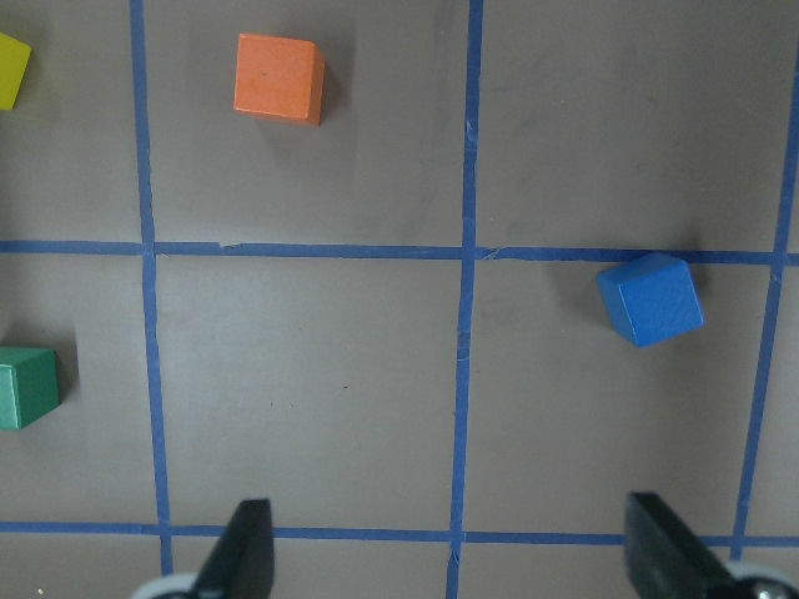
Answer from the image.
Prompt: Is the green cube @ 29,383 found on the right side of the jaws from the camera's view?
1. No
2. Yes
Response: 1. No

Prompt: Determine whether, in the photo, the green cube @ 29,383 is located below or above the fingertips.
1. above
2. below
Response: 1. above

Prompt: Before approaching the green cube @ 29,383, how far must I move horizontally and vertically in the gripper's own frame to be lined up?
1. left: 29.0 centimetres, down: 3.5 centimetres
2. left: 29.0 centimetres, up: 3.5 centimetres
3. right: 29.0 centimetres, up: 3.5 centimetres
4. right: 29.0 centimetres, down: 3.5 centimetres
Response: 1. left: 29.0 centimetres, down: 3.5 centimetres

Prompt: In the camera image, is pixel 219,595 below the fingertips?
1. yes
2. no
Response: 1. yes

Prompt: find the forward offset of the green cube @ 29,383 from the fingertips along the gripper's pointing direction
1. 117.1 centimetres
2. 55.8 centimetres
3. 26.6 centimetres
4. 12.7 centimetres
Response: 3. 26.6 centimetres

